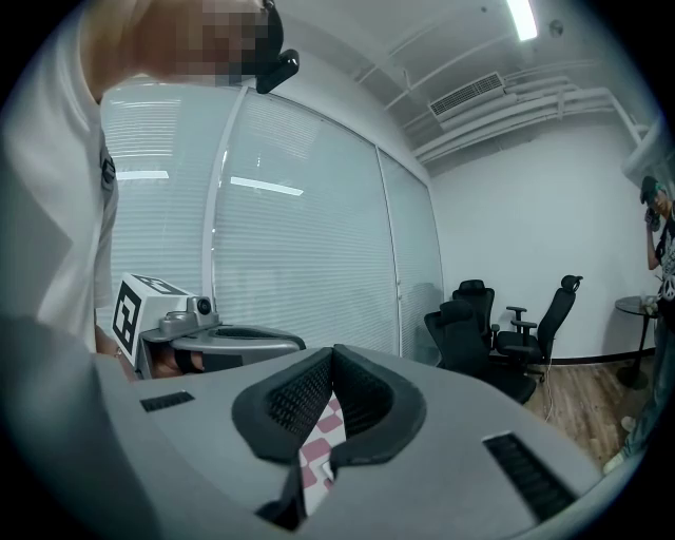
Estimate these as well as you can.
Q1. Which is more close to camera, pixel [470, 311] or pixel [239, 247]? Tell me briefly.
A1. Pixel [239, 247], I think.

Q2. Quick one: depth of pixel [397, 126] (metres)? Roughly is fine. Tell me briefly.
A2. Roughly 1.61 m.

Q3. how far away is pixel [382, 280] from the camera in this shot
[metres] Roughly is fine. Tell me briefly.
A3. About 1.02 m.

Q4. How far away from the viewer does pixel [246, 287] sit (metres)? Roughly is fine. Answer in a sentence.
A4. It's 0.55 m away.

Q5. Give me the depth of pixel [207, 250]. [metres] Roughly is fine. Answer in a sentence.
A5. It's about 0.47 m away.

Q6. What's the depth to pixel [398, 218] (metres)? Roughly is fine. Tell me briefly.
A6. Somewhere near 1.24 m.

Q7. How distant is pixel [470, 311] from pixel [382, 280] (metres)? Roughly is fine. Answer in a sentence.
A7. I get 0.91 m.

